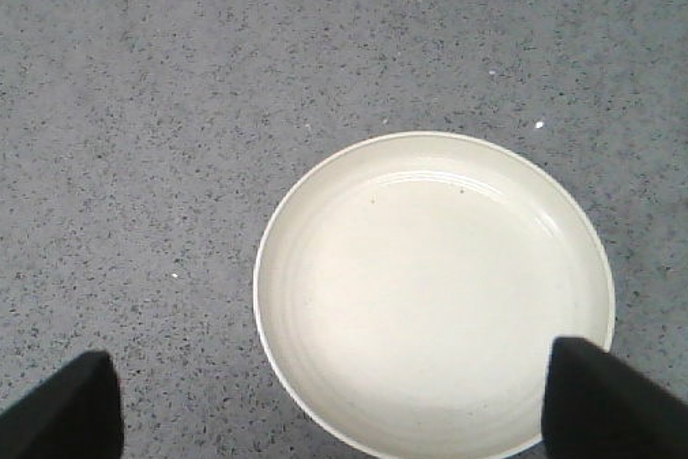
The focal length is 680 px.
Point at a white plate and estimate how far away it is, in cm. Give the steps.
Location: (425, 262)
Opposite edges: (328, 431), (527, 162)
Apparent span = √((527 - 328)² + (431 - 162)²) = 335 px
Actual span ≈ 19.1 cm
Distance = focal length × actual span / apparent span = 680 × 19.1 / 335 = 38.8 cm
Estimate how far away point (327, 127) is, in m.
0.449
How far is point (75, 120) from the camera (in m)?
0.465
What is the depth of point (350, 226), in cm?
40.2
